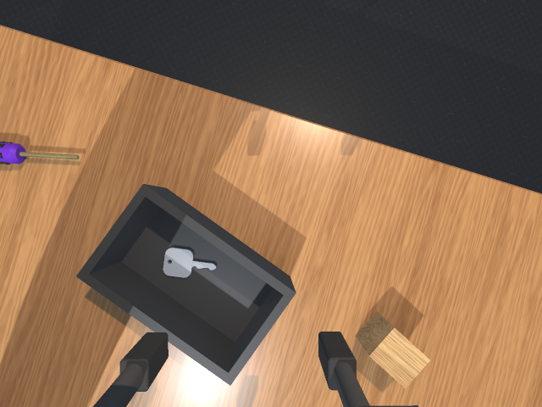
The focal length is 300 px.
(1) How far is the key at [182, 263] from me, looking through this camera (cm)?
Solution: 28.9 centimeters
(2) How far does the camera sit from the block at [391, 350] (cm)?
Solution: 25.9 centimeters
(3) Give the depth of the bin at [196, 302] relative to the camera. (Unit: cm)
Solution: 29.3 centimeters
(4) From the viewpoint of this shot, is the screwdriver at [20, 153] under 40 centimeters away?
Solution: yes
